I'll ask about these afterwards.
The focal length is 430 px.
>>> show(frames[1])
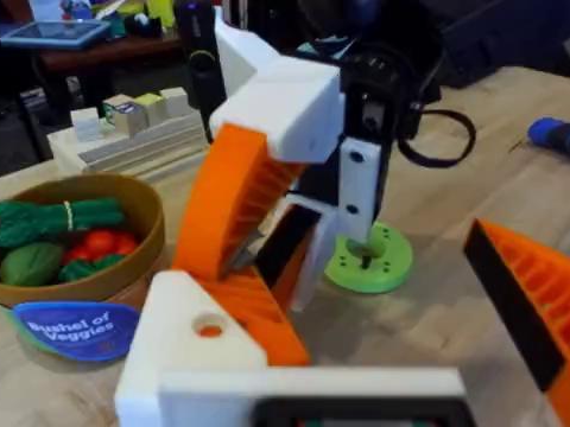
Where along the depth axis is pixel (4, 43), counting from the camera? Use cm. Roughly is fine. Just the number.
135
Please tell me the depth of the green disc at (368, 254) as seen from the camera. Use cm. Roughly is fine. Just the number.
41
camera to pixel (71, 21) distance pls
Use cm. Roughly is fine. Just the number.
151
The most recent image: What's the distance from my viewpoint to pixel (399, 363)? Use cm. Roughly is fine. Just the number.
33
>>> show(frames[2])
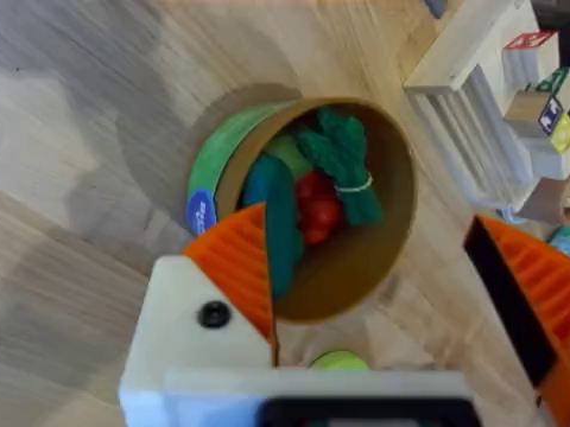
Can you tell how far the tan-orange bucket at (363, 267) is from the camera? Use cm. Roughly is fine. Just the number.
30
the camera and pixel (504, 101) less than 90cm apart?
yes
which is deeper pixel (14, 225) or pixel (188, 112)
pixel (188, 112)
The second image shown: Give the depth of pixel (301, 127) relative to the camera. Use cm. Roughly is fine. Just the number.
24
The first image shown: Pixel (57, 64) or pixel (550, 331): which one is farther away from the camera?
pixel (57, 64)
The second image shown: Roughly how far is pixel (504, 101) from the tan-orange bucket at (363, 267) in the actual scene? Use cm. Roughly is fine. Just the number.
21
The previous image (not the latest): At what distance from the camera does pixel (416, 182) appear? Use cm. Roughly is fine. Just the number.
54
